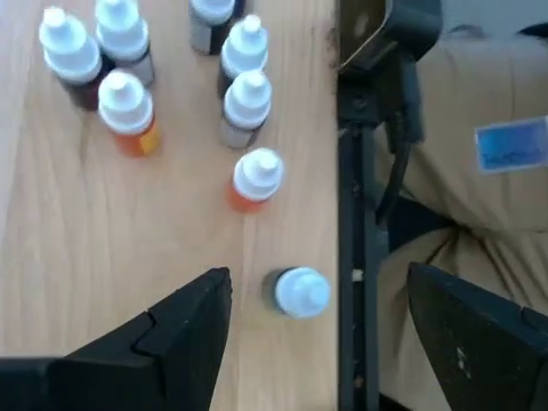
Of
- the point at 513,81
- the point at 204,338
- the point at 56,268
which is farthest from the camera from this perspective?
the point at 513,81

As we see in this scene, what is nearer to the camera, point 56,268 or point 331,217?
point 56,268

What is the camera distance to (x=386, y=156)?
189 millimetres

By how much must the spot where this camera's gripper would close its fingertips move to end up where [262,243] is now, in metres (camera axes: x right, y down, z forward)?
(-0.018, -0.003, 0.059)

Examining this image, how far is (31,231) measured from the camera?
0.148 m

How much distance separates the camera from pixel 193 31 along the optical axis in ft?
0.540

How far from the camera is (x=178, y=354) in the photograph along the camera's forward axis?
0.067 meters

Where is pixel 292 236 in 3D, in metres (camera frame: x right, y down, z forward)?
(0.009, 0.015, 0.172)

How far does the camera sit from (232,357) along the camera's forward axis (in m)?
0.158

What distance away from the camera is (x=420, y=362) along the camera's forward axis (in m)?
0.468

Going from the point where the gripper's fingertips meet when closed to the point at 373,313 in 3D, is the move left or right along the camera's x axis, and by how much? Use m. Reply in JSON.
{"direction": "right", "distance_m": 0.035}

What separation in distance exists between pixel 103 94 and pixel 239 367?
11.9 centimetres

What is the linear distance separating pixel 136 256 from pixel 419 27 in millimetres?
146

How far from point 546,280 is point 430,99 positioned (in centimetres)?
27.2

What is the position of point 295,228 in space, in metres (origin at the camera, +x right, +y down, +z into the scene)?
(0.010, 0.011, 0.173)

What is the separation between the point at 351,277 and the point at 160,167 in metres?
0.102

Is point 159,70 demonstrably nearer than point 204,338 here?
No

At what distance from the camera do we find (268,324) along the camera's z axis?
0.163m

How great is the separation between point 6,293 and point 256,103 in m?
0.120

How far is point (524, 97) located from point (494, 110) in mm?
44

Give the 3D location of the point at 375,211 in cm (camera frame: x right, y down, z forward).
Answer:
(5.1, 0.3, 18.4)

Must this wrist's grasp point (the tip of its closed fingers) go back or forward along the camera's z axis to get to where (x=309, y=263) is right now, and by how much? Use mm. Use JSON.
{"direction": "forward", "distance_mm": 63}

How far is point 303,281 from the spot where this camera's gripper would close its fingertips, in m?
0.024

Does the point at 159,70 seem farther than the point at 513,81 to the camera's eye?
No

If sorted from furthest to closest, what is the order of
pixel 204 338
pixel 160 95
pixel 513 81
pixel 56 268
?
pixel 513 81
pixel 160 95
pixel 56 268
pixel 204 338

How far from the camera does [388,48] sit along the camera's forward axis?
152mm

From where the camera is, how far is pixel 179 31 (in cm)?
17.5
